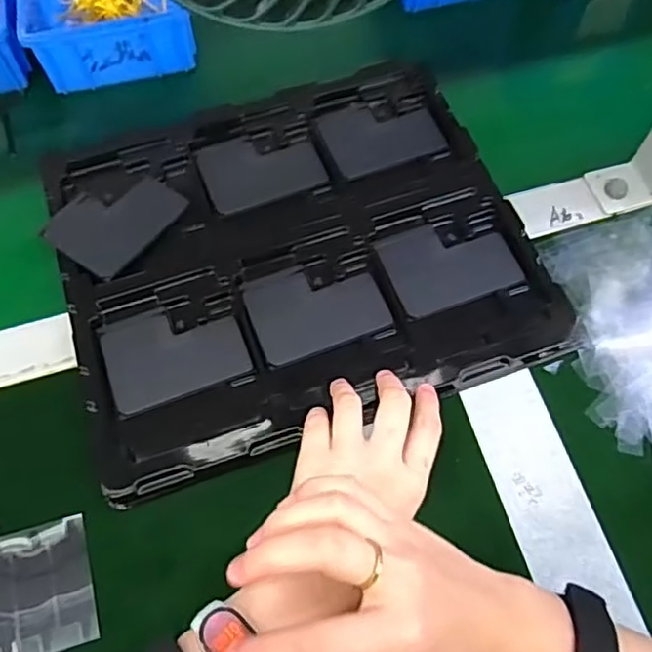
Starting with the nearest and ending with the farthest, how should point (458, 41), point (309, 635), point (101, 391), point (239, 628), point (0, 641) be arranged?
point (309, 635) → point (239, 628) → point (0, 641) → point (101, 391) → point (458, 41)

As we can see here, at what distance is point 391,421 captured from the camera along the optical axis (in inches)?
13.69

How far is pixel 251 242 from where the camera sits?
17.99 inches

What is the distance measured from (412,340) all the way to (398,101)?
0.726 ft

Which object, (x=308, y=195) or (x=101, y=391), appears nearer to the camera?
(x=101, y=391)

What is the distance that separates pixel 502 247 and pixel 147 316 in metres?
0.257

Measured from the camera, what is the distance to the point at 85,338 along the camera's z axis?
0.422 metres

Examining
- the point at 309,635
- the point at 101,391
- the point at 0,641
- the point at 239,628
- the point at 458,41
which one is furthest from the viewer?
the point at 458,41

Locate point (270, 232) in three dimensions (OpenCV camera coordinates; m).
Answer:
(-0.041, -0.069, 0.462)

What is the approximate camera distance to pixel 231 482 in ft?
1.261

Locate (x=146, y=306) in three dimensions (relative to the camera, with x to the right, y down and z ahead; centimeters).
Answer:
(-12.5, -1.3, 43.7)

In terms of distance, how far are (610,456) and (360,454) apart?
0.598 feet

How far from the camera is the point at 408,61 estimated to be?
638 mm

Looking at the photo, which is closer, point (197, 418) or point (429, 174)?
point (197, 418)

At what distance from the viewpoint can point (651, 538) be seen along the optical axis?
38.2cm

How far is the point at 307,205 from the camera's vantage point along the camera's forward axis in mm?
474

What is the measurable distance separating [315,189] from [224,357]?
0.153 metres

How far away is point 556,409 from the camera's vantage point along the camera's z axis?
16.41 inches

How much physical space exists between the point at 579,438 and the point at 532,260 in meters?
0.128

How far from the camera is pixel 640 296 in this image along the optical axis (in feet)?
1.484

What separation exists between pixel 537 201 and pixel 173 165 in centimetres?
28.7

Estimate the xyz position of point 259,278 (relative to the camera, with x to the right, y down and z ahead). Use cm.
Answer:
(-4.7, -3.4, 44.5)

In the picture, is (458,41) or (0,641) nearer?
(0,641)
